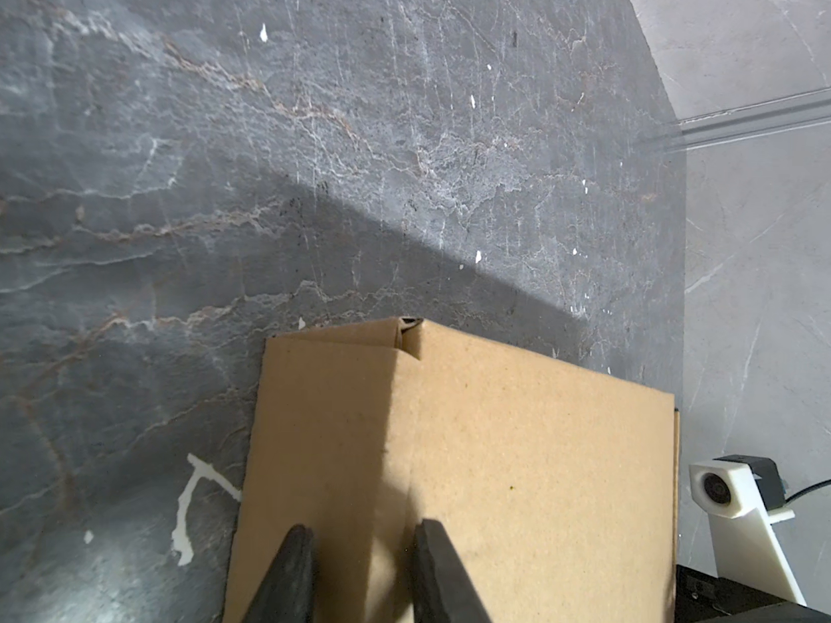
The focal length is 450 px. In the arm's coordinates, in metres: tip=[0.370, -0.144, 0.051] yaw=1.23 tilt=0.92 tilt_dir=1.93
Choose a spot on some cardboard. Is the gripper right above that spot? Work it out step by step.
Cardboard: at (411, 422)
Where the gripper would land: (360, 558)
Error right in the picture ≈ 0.006 m
Error up in the picture ≈ 0.027 m
Picture right, in the arm's axes = (cos(yaw), sin(yaw)) = (cos(1.23), sin(1.23)) = (0.334, 0.942)
Picture up, in the arm's axes = (-sin(yaw), cos(yaw)) = (-0.942, 0.334)
Move = error right * picture right + error up * picture up = 0.006 * (0.334, 0.942) + 0.027 * (-0.942, 0.334) = (-0.023, 0.015) m
Target = tip + move = (0.370, -0.144) + (-0.023, 0.015) = (0.347, -0.129) m
Distance to move = sqrt((-0.023)^2 + 0.015^2) = 0.027 m
Lined up (within 0.02 m)? 0.027 >= 0.02, so no
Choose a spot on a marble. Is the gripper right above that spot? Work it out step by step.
Marble: at (92, 153)
Where the gripper would land: (360, 558)
Error right in the picture ≈ -0.042 m
Error up in the picture ≈ 0.080 m
Picture right, in the arm's axes = (cos(yaw), sin(yaw)) = (cos(1.23), sin(1.23)) = (0.334, 0.942)
Picture up, in the arm's axes = (-sin(yaw), cos(yaw)) = (-0.942, 0.334)
Move = error right * picture right + error up * picture up = -0.042 * (0.334, 0.942) + 0.080 * (-0.942, 0.334) = (-0.089, -0.013) m
Target = tip + move = (0.370, -0.144) + (-0.089, -0.013) = (0.281, -0.157) m
Distance to move = sqrt((-0.089)^2 + (-0.013)^2) = 0.090 m
Lined up (within 0.02 m)? 0.090 >= 0.02, so no
